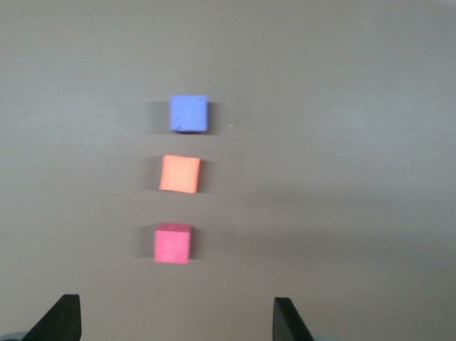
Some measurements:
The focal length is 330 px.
L/R offset from the jaws to the red-pink cube at column 172, row 237 (centimeters; use signs: + is right):
-4
the orange block offset above or below gripper aim (wrist camera) (centimeters; count up as positive):
7
the red-pink cube at column 172, row 237 ahead of fingertips along the approach axis (centimeters):
42
tool tip to the orange block along axis (centimeters):
42
approach-axis distance from the jaw tips to the purple-blue cube at column 187, row 108 (centimeters):
41
